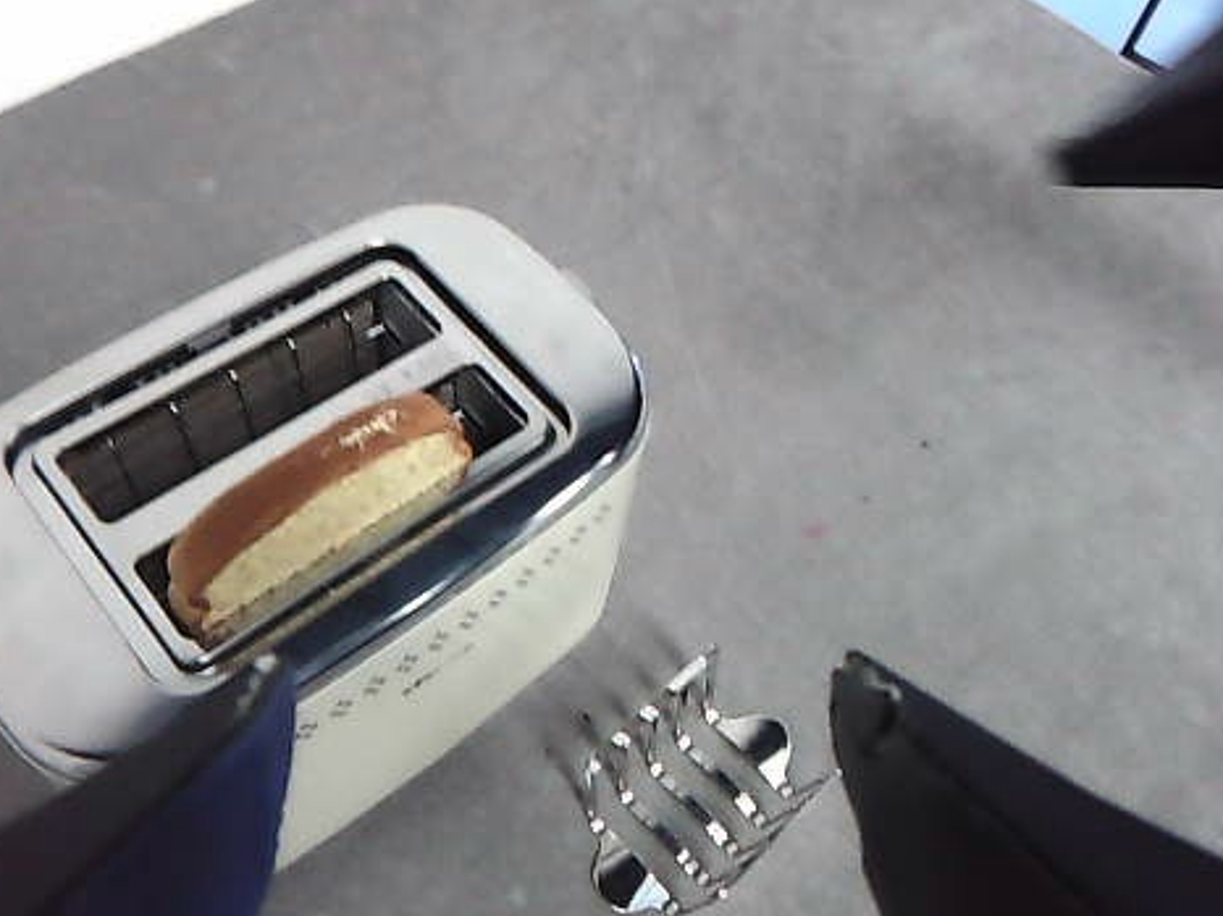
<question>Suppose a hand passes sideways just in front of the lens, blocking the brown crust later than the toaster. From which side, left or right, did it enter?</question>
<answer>Left</answer>
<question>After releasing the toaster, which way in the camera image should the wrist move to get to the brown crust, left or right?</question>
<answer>Right</answer>
